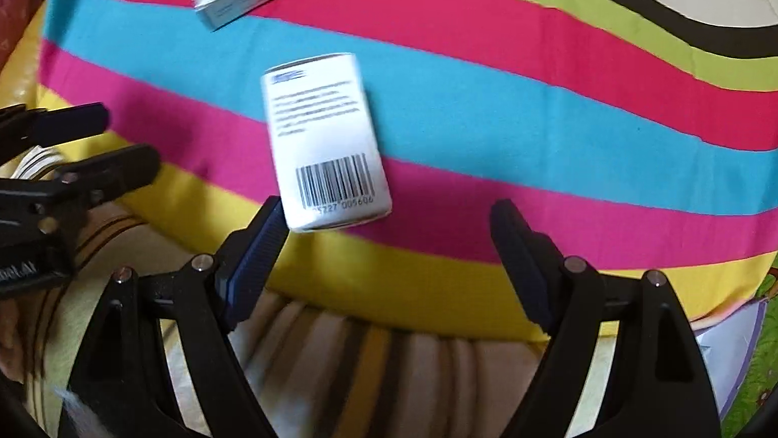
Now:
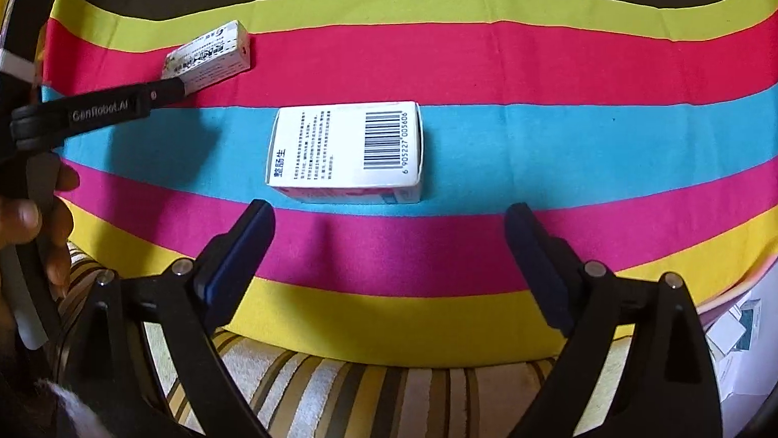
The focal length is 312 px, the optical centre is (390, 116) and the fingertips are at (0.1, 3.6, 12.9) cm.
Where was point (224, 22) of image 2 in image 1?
out of view
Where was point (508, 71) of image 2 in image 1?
[556, 55]
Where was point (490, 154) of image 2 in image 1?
[531, 125]
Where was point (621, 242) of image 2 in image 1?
[625, 242]
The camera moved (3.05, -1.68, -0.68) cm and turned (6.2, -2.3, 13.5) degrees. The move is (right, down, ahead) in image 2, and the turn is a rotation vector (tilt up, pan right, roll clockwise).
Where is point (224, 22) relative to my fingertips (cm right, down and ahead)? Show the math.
Match in image 1: out of view, so can't triangulate
Estimated depth ≈ 23.9 cm
Right of the camera ≈ -14.7 cm
Down from the camera ≈ -8.3 cm
Offset = (right, down, depth) − fingertips = (-14.7, -8.3, 23.9) − (0.1, 3.6, 12.9) = (-14.8, -11.9, 11.0) cm
Is that point where the fingertips would close? no
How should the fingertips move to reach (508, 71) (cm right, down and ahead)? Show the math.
Match in image 1: (556, 55)
Lens distortion: too large to triangulate
Estimated depth ≈ 18.8 cm
Right of the camera ≈ 7.6 cm
Down from the camera ≈ -2.9 cm
Offset = (right, down, depth) − fingertips = (7.6, -2.9, 18.8) − (0.1, 3.6, 12.9) = (7.5, -6.5, 5.9) cm
Is that point where the fingertips would close? no
